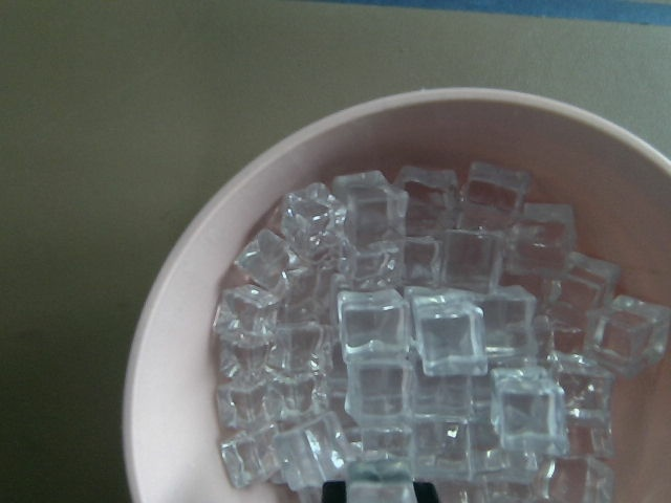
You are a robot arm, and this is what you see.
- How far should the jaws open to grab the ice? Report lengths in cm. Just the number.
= 2.5
